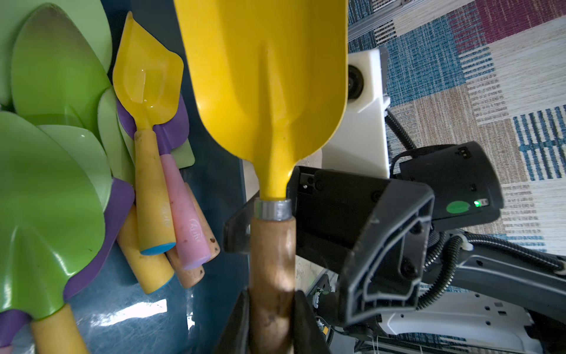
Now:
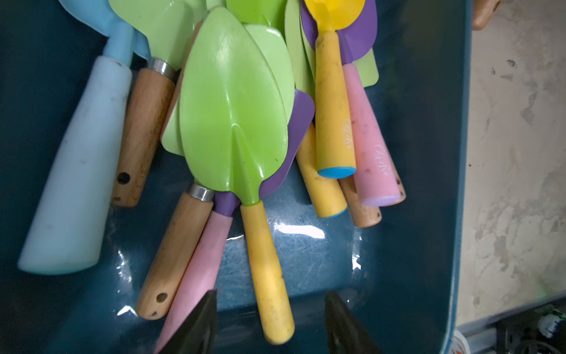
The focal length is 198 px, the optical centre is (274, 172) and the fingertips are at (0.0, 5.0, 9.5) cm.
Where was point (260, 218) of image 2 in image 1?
[65, 326]
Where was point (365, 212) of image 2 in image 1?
[190, 273]
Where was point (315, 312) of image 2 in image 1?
out of view
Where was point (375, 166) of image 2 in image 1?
[191, 236]
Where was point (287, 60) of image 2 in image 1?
[100, 155]
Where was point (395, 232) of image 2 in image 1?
[217, 280]
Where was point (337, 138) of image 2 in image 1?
[156, 220]
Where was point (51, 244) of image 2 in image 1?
out of view
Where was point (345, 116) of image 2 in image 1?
[162, 200]
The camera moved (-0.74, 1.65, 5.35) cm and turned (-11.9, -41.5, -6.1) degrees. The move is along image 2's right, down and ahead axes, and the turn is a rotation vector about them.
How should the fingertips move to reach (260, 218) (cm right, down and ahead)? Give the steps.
Match in image 1: (65, 326)
Lens distortion: small
Corrected for the turn = (65, 326) rotated by (11.9, 41.5, 6.1) degrees = (257, 226)
Disparity in y = 226 − 218 = 8 px, too small to triangulate
Depth by eye ≈ 15.1 cm
Right of the camera ≈ -1.0 cm
Down from the camera ≈ 3.3 cm
Offset = (right, down, depth) − fingertips = (-1.0, 3.3, 15.1) − (0.0, 5.0, 9.5) = (-1.0, -1.7, 5.6) cm
Between the fingers? no
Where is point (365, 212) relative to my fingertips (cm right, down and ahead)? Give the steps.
Match in image 1: (190, 273)
Lens distortion: small
Corrected for the turn = (190, 273) rotated by (11.9, 41.5, 6.1) degrees = (334, 221)
Disparity in x = 334 − 365 = -31 px
Pixels from centre = 334 − 274 = 60 px
Depth = (focal length × move right − pixels from centre × move ahead) ÷ disparity = (198 × (-0.74) − 60 × 5.35) ÷ (-31) = (-146.52 − 321) ÷ (-31) = -467.52 ÷ (-31) = 15.1 cm
Right of the camera ≈ 7.0 cm
Down from the camera ≈ 2.9 cm
Offset = (right, down, depth) − fingertips = (7.0, 2.9, 15.1) − (0.0, 5.0, 9.5) = (7.0, -2.1, 5.6) cm
Between the fingers? no
